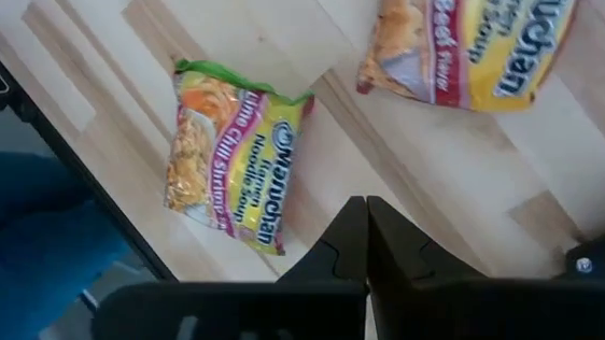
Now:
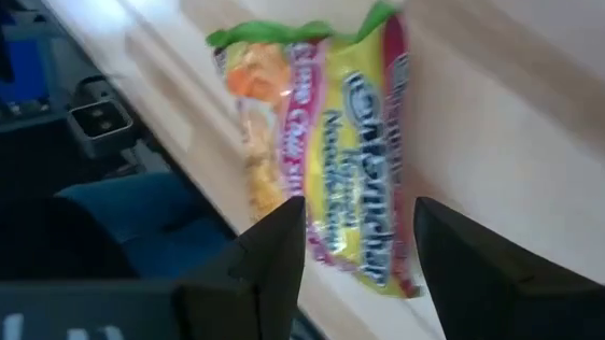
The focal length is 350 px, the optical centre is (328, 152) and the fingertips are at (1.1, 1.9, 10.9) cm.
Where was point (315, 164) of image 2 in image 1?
[240, 165]
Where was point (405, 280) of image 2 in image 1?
[279, 244]
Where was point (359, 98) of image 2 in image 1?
[281, 133]
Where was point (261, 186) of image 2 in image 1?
[185, 173]
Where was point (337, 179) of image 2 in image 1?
[253, 176]
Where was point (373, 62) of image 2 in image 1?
[296, 118]
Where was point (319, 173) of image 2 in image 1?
[242, 171]
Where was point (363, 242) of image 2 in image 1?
[262, 216]
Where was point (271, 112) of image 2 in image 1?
[212, 125]
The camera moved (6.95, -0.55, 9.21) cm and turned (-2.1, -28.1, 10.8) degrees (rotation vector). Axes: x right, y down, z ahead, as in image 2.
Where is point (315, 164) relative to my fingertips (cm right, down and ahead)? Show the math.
In image 1: (240, 165)
Lens distortion: small
Corrected for the turn = (240, 165) rotated by (2.1, 28.1, -10.8) degrees = (417, 152)
Disparity in x = 417 - 315 = 102 px
Pixels from centre = 417 - 328 = 89 px
Depth = (focal length × move right - pixels from centre × move ahead) / disparity = (350 × 6.95 - 89 × 9.21) / 102 = (2432.5 - 819.69) / 102 = 1612.81 / 102 = 15.8 cm
Right of the camera = (x - centre x) × depth / focal length = (315 - 328) × 15.8 / 350 = -0.6 cm
Down from the camera = (y - centre y) × depth / focal length = (164 - 152) × 15.8 / 350 = 0.5 cm
Offset = (right, down, depth) - fingertips = (-0.6, 0.5, 15.8) - (1.1, 1.9, 10.9) = (-1.7, -1.4, 4.9) cm
If I closed now, would that point be between the fingertips? no
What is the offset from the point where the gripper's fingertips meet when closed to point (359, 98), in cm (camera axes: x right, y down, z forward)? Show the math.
In image 1: (281, 133)
Lens distortion: small
Corrected for the turn = (281, 133) rotated by (2.1, 28.1, -10.8) degrees = (453, 111)
Disparity in x = 453 - 359 = 94 px
Pixels from centre = 453 - 328 = 125 px
Depth = (focal length × move right - pixels from centre × move ahead) / disparity = (350 × 6.95 - 125 × 9.21) / 94 = (2432.5 - 1151.25) / 94 = 1281.25 / 94 = 13.6 cm
Right of the camera = (x - centre x) × depth / focal length = (359 - 328) × 13.6 / 350 = 1.2 cm
Down from the camera = (y - centre y) × depth / focal length = (98 - 152) × 13.6 / 350 = -2.1 cm
Offset = (right, down, depth) - fingertips = (1.2, -2.1, 13.6) - (1.1, 1.9, 10.9) = (0.1, -4.0, 2.7) cm
If I closed now, would that point be between the fingertips? no
